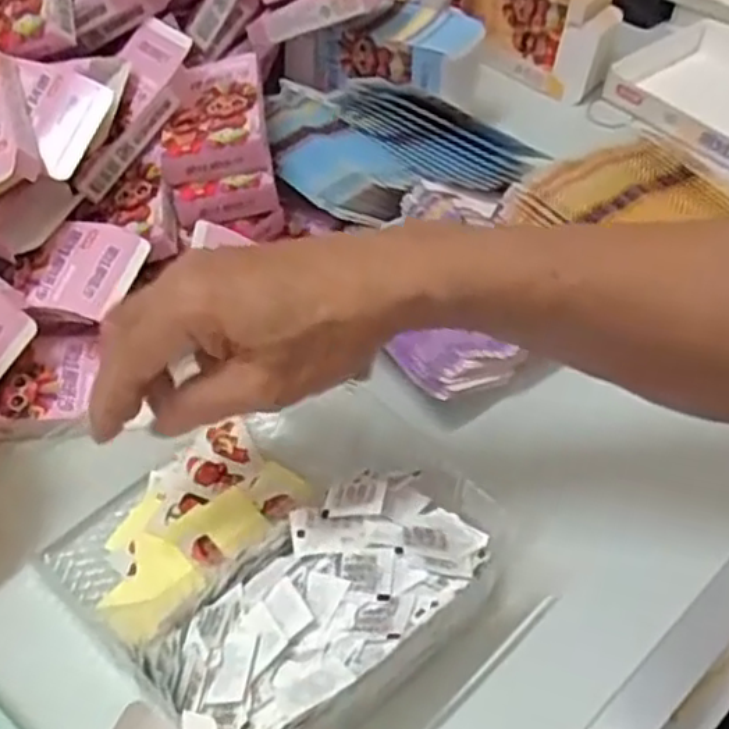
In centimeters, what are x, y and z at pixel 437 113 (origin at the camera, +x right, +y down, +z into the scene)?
(5.1, -17.8, 63.3)

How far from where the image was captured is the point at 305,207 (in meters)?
0.618

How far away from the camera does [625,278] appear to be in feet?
1.160

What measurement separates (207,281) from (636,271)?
6.67 inches

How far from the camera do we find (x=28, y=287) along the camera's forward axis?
0.521 meters

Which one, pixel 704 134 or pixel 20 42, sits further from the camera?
pixel 704 134

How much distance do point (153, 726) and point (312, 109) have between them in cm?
47.7

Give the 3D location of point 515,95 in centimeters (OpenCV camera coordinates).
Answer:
(13.3, -23.9, 79.9)

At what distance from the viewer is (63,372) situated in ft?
1.712

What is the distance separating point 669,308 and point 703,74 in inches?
22.16

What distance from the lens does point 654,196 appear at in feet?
1.994

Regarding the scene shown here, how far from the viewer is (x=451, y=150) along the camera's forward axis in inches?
25.05

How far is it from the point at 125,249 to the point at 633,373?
1.013 feet

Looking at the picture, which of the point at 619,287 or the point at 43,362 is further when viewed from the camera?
the point at 43,362

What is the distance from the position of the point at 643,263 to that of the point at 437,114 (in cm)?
31.7

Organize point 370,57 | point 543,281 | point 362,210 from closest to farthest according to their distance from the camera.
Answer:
point 543,281
point 362,210
point 370,57

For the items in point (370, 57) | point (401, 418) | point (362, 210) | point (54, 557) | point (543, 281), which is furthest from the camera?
point (370, 57)

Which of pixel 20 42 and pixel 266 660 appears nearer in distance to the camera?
pixel 266 660

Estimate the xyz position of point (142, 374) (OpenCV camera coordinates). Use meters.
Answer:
(-0.092, 0.004, 0.358)

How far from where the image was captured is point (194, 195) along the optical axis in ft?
1.875

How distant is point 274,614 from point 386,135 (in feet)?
1.253

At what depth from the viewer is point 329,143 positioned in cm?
64.1

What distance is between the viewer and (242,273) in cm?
34.8
